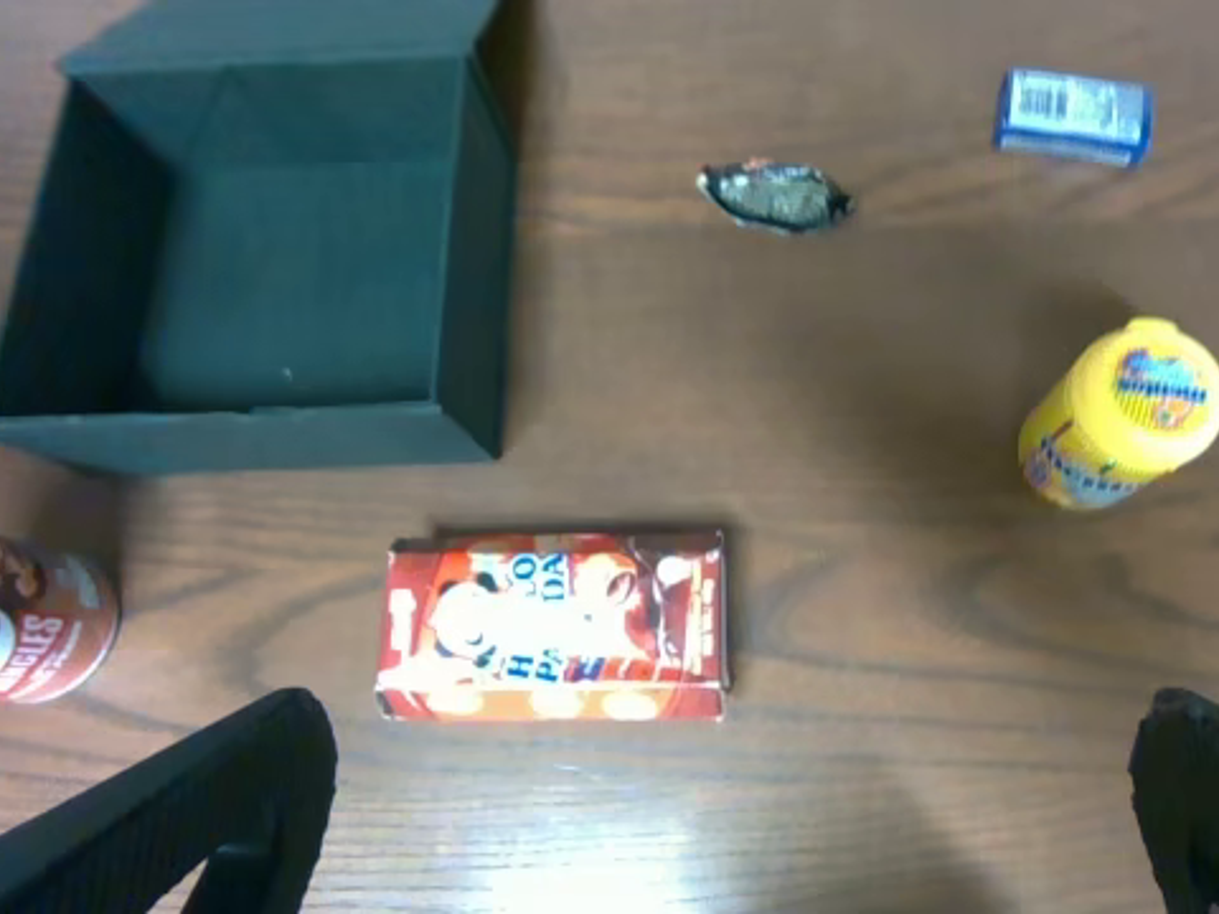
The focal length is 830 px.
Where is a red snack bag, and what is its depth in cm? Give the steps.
Location: (547, 625)
Edges: (381, 629), (724, 625)
Size in the image = √((724 - 381)² + (629 - 625)²) = 343 px
Actual size ≈ 14.0 cm
Depth = focal length × actual size / size in the image = 830 × 14.0 / 343 = 33.9 cm
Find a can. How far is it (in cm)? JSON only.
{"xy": [1128, 417], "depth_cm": 30.6}
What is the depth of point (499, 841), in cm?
35.2
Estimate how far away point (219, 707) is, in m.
0.372
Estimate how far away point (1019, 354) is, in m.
0.414
